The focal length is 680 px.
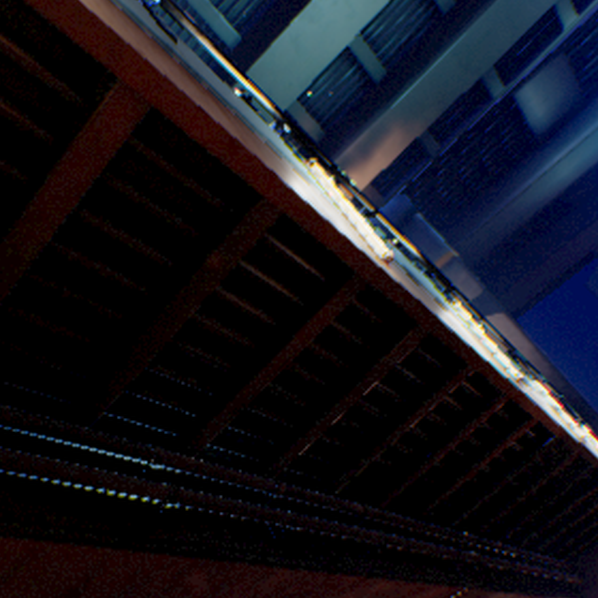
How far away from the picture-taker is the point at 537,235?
134 feet

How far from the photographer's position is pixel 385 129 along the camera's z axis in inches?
1023

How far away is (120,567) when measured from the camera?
6616mm

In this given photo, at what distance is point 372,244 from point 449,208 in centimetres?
2858

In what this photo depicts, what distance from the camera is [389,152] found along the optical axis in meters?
26.9

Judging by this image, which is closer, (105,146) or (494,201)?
(105,146)

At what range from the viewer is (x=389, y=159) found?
27.1 metres

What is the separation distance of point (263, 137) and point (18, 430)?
12.8 feet

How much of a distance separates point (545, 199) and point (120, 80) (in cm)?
3378

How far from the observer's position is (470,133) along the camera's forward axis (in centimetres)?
3291

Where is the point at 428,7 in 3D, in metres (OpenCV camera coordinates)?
(4.07, -9.54, 25.47)

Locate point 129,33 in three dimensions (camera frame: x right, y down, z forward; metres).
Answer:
(-1.27, -1.90, 5.18)

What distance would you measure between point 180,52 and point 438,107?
21.1m

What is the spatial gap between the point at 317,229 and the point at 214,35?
17277mm

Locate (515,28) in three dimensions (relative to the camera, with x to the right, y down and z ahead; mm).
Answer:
(7004, -8809, 25788)

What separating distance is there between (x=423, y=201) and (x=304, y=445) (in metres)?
26.5

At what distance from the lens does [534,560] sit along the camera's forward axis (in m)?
21.2

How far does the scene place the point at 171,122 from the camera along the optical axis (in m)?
5.27

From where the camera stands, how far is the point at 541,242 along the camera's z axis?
40432 millimetres
